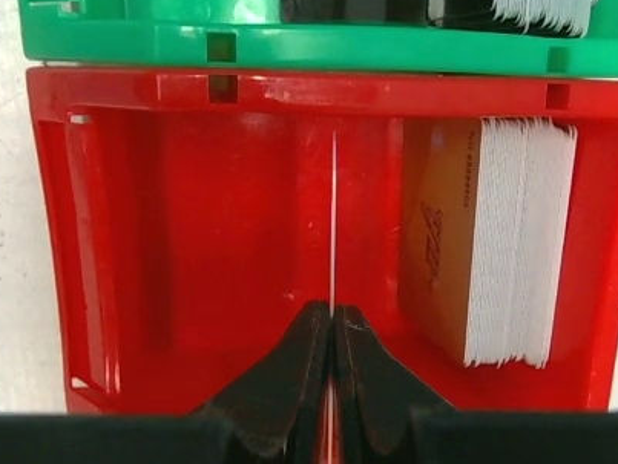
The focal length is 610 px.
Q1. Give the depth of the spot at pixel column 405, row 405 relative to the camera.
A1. The distance between the lens and the spot at pixel column 405, row 405 is 8.4 cm.

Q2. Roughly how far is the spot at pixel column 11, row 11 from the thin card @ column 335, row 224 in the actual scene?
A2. As the crow flies, the spot at pixel column 11, row 11 to the thin card @ column 335, row 224 is 13.4 cm.

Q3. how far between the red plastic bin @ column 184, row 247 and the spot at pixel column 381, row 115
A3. distance from the red plastic bin @ column 184, row 247 to the spot at pixel column 381, row 115 is roughly 10.8 cm

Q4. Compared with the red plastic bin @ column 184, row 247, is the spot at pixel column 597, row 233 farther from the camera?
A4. No.

